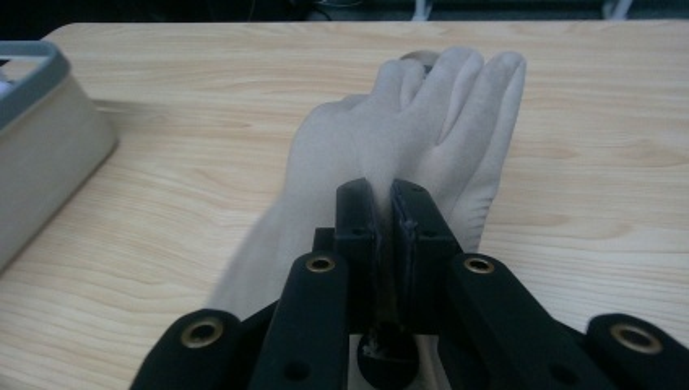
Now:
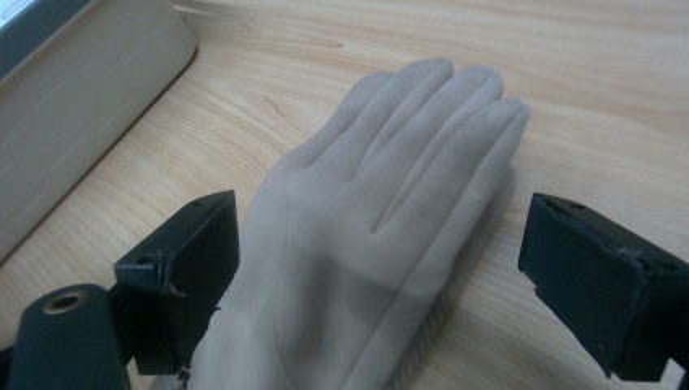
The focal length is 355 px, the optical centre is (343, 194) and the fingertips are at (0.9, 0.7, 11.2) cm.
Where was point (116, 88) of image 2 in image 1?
[47, 177]
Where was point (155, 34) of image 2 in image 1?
[83, 129]
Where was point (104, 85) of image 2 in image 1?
[37, 174]
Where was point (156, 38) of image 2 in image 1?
[84, 132]
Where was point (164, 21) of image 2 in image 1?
[90, 119]
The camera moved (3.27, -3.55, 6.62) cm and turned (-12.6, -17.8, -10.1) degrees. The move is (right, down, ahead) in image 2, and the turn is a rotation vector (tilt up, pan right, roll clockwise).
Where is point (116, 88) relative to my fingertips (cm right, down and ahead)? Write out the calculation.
In image 1: (47, 177)
Lens distortion: small
With the camera's turn undone = (47, 177) rotated by (12.6, 17.8, 10.1) degrees = (203, 70)
Shift in x = 203 - 116 = 87 px
Pixels from centre = 203 - 343 = -140 px
Depth = (focal length × move right - pixels from centre × move ahead) / shift = (355 × 3.27 - (-140) × 6.62) / 87 = (1160.85 - (-926.8)) / 87 = 2087.65 / 87 = 24.0 cm
Right of the camera ≈ -15.6 cm
Down from the camera ≈ -7.3 cm
Offset = (right, down, depth) - fingertips = (-15.6, -7.3, 24.0) - (0.9, 0.7, 11.2) = (-16.5, -8.0, 12.8) cm
Between the fingers? no
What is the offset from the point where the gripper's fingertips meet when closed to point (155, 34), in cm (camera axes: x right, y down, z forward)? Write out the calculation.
In image 1: (83, 129)
Lens distortion: small
With the camera's turn undone = (83, 129) rotated by (12.6, 17.8, 10.1) degrees = (232, 27)
Shift in x = 232 - 155 = 77 px
Pixels from centre = 232 - 343 = -111 px
Depth = (focal length × move right - pixels from centre × move ahead) / shift = (355 × 3.27 - (-111) × 6.62) / 77 = (1160.85 - (-734.82)) / 77 = 1895.67 / 77 = 24.6 cm
Right of the camera ≈ -13.2 cm
Down from the camera ≈ -11.2 cm
Offset = (right, down, depth) - fingertips = (-13.2, -11.2, 24.6) - (0.9, 0.7, 11.2) = (-14.1, -11.9, 13.4) cm
Between the fingers? no
